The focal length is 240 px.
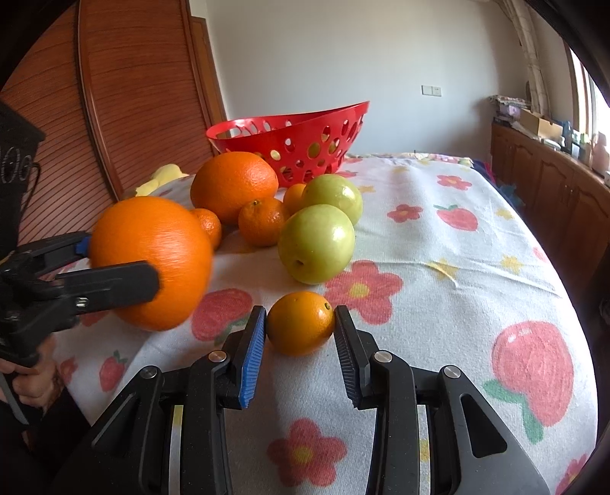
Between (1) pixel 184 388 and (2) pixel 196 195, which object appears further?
(2) pixel 196 195

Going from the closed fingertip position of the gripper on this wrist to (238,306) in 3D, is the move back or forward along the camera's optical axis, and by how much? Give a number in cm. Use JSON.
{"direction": "forward", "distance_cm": 2.4}

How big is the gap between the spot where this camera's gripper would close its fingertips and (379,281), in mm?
60

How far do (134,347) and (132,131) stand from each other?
39.62 inches

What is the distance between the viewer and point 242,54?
155.2 centimetres

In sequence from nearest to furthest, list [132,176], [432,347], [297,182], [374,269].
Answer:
[432,347] < [374,269] < [297,182] < [132,176]

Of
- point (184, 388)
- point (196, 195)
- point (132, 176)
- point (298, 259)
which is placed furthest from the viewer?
point (132, 176)

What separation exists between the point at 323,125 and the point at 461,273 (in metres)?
0.198

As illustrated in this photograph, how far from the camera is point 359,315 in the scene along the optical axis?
13.3cm

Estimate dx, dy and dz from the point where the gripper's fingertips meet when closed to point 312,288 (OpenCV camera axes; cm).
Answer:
(0.8, -1.2, 2.7)

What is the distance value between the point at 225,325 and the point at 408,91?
2085 mm

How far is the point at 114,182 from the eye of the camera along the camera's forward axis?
68.2 cm

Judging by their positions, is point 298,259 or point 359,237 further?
point 359,237

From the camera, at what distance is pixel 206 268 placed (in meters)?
0.123

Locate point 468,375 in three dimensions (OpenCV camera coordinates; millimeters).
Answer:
(88, 64, 85)

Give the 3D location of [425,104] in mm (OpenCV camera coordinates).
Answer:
(1036, -1210, 1442)

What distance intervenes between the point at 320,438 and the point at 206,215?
7.42 inches

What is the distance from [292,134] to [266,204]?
9.5 centimetres

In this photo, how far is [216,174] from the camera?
20.5 cm

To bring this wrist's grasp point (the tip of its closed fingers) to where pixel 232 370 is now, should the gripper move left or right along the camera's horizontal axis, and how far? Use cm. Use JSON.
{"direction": "left", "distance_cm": 2.4}

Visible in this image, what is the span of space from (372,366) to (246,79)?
240.6 centimetres

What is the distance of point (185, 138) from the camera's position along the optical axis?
1013mm

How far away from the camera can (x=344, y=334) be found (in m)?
0.093

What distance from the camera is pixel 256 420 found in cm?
9.0

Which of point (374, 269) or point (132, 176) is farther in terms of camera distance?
point (132, 176)

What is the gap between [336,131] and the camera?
0.793ft

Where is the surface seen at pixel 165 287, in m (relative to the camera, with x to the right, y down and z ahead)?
(-0.064, 0.017, 0.098)
